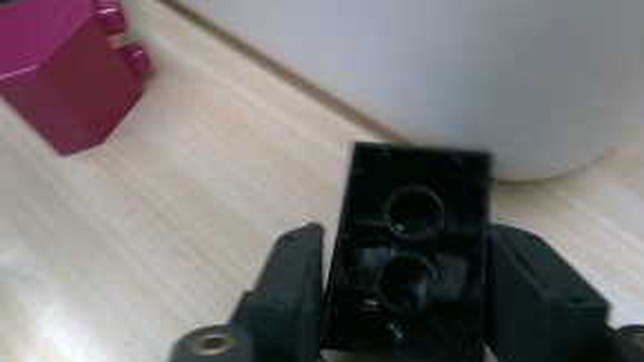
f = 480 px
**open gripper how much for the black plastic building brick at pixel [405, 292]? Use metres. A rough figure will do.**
Roughly 0.03 m.

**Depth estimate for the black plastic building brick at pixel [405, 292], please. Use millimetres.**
Roughly 92 mm.

